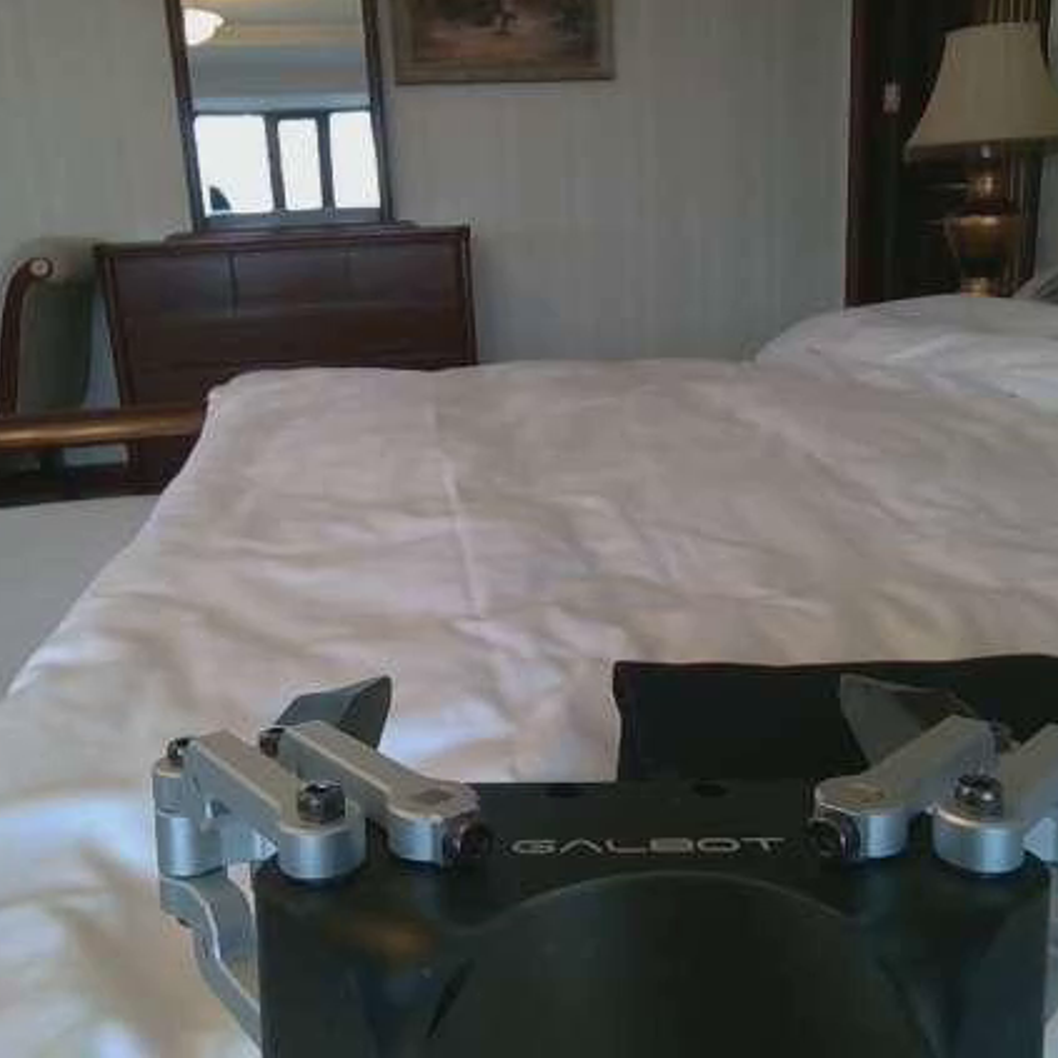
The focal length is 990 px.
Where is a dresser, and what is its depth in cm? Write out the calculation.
Location: (206, 308)
Edge pixels: (110, 328), (467, 285)
Size in the image = sqrt((467 - 110)^2 + (328 - 285)^2) = 360 px
Actual size: about 112.3 cm
Depth = focal length * actual size / size in the image = 990 * 112.3 / 360 = 308.8 cm
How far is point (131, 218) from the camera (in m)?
3.422
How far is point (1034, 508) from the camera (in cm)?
84.9
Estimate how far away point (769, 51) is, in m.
3.758
